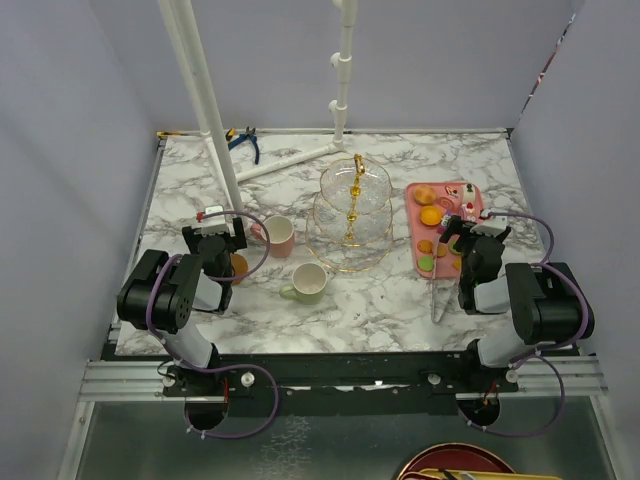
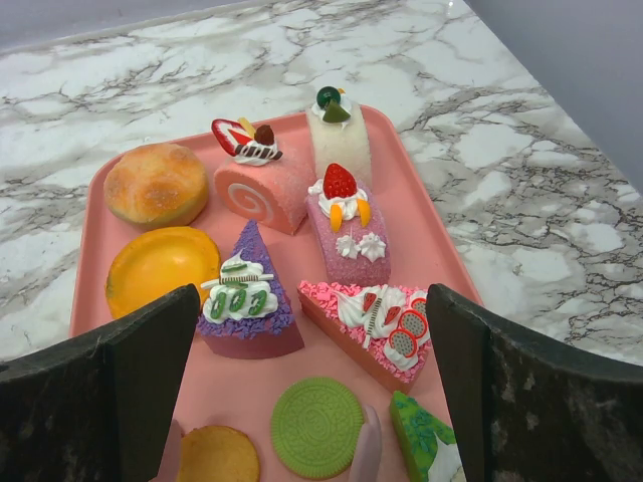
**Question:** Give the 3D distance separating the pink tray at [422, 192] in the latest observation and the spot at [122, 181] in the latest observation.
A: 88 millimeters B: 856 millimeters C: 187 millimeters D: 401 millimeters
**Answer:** C

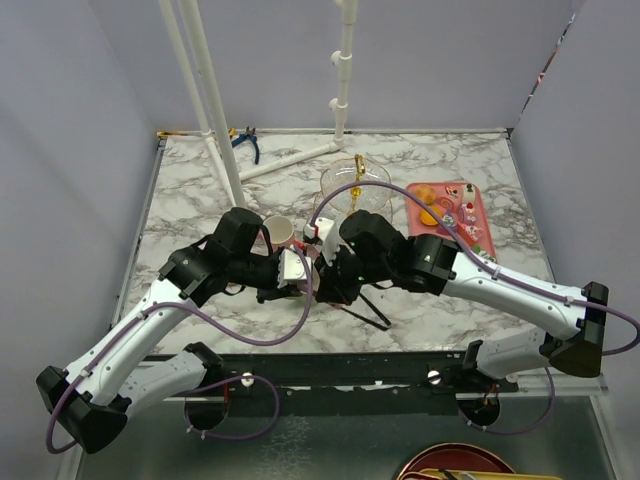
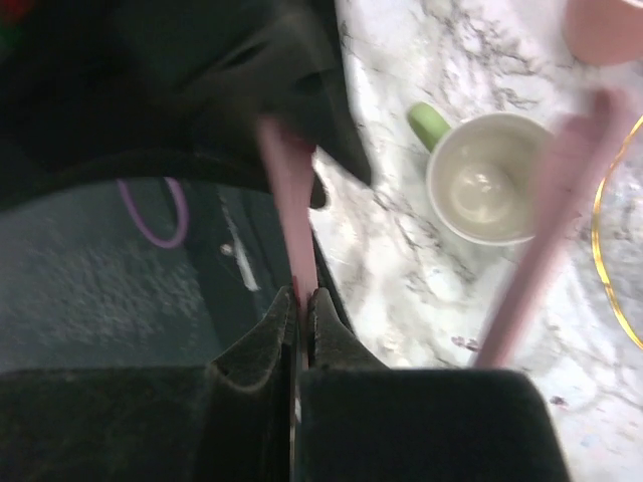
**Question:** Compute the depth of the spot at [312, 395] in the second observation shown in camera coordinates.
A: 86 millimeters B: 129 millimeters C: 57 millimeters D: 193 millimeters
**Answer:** D

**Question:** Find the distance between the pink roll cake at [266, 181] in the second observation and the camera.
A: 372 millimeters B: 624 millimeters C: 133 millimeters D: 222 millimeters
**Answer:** D

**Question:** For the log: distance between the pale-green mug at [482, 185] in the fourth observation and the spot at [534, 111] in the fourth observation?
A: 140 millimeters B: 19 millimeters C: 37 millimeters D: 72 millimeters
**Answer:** D

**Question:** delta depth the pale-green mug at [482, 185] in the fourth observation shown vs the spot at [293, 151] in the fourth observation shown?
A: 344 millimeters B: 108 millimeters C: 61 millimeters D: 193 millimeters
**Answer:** D

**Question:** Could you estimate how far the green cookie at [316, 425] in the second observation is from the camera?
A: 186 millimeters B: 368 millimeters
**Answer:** A

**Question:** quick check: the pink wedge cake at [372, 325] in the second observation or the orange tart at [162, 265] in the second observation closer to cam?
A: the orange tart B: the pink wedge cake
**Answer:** B

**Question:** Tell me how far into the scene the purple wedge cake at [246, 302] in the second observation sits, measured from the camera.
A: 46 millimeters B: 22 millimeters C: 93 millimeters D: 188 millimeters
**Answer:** D

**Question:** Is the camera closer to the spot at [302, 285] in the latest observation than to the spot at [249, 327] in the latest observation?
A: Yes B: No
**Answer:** A

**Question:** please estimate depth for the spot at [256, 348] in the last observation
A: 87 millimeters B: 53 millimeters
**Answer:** A

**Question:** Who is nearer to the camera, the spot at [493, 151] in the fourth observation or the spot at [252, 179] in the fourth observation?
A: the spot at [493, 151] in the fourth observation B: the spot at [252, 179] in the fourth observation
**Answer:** B

